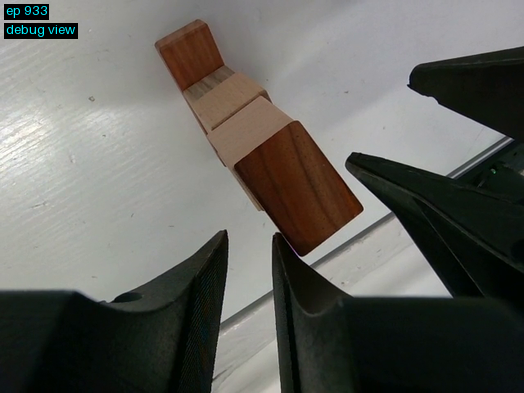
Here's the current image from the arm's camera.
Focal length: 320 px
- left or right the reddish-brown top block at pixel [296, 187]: right
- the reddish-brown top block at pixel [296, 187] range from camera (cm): 11.6
